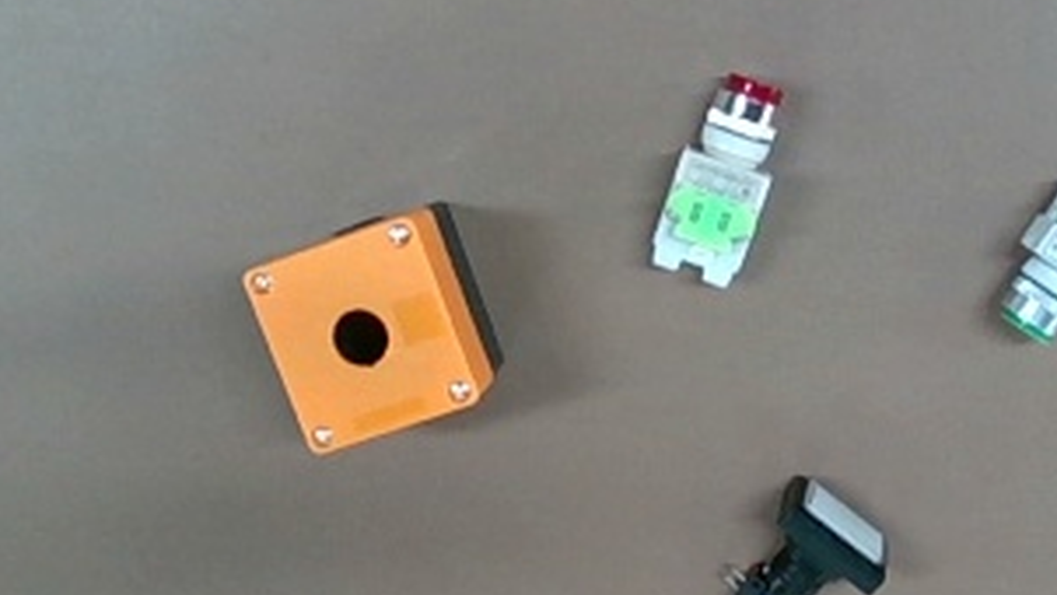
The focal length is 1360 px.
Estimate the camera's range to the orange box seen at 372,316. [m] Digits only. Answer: 0.522
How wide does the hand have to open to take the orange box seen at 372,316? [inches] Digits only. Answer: 3.2
